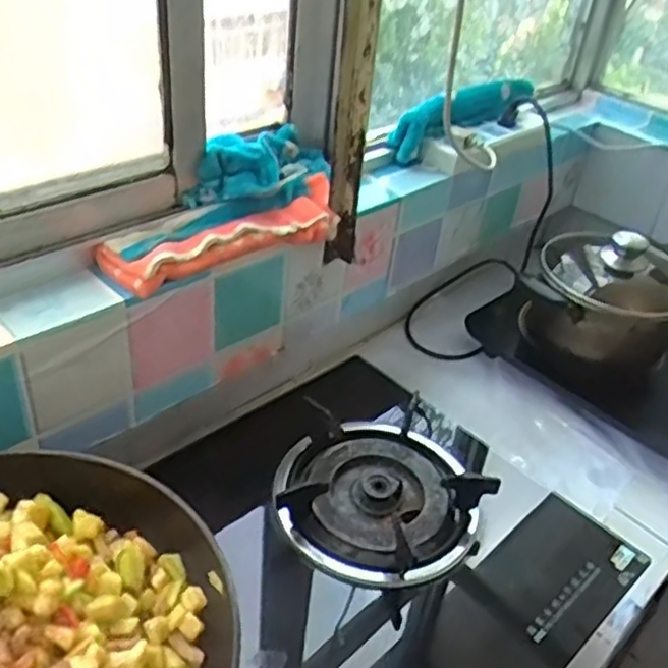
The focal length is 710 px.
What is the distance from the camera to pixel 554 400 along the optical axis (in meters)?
1.043

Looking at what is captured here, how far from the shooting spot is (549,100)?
1.381 m

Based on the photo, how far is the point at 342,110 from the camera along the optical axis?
752 mm

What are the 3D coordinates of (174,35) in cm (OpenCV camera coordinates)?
(-14.5, -27.2, 64.5)

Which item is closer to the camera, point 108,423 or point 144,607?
point 144,607

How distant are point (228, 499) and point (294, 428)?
151 millimetres

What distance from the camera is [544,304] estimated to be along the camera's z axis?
1.006 m

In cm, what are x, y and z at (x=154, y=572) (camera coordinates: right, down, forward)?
(-13.3, 17.7, 52.5)

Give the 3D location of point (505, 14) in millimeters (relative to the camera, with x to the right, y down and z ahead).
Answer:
(260, -484, 1076)

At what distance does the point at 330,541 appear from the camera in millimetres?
686

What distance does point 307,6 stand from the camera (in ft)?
2.543

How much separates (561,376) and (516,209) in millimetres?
314

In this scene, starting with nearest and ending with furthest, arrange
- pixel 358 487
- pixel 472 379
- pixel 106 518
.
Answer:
pixel 106 518
pixel 358 487
pixel 472 379

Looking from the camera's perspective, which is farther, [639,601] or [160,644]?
[639,601]

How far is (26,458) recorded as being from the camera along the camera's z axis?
1.824ft

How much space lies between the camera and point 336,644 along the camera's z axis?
1.353 metres

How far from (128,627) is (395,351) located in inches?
28.27

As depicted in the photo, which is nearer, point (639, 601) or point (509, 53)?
point (639, 601)

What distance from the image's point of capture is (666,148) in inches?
47.75

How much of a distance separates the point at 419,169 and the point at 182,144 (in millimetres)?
413

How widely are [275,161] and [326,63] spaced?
0.455ft

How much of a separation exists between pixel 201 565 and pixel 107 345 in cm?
24.6

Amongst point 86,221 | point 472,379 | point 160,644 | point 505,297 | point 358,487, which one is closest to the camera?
point 160,644
